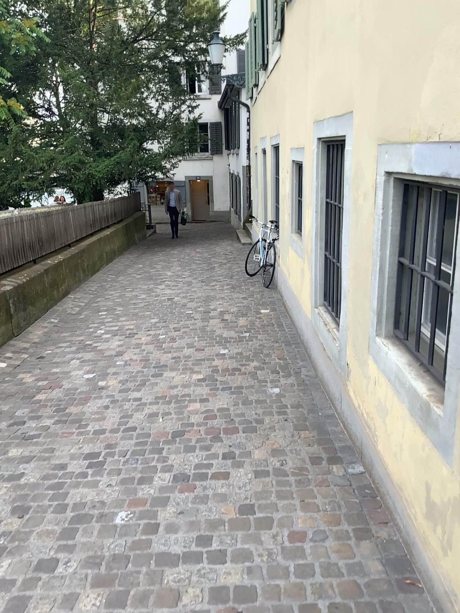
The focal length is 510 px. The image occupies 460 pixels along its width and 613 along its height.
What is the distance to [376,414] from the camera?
2.52m

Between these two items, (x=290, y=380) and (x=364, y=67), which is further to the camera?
(x=290, y=380)

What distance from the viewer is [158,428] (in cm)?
328

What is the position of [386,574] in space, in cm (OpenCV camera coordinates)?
(60, 105, 194)

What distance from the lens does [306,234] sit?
4.39 m

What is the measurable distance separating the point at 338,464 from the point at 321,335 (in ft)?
4.81

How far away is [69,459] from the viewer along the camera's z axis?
2973 millimetres

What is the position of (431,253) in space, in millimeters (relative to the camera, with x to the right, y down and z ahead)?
(798, -181, 2008)

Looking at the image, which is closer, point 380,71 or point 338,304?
point 380,71

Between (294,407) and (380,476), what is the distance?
3.63 feet

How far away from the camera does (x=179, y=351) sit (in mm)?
4762

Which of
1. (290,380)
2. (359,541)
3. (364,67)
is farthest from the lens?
(290,380)

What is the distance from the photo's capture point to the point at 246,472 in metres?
2.71

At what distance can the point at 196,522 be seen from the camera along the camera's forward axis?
2.33 meters

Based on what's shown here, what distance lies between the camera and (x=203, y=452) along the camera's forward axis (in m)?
2.94

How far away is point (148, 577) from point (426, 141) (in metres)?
1.94

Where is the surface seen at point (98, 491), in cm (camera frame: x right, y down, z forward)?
(-68, 99, 263)

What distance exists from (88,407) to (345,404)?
1.82 m

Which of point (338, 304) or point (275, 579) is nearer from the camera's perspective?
point (275, 579)

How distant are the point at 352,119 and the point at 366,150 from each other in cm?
33

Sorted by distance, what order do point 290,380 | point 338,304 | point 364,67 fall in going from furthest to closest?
point 290,380, point 338,304, point 364,67

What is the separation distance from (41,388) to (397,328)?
2952 millimetres

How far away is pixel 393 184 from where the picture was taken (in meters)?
2.24
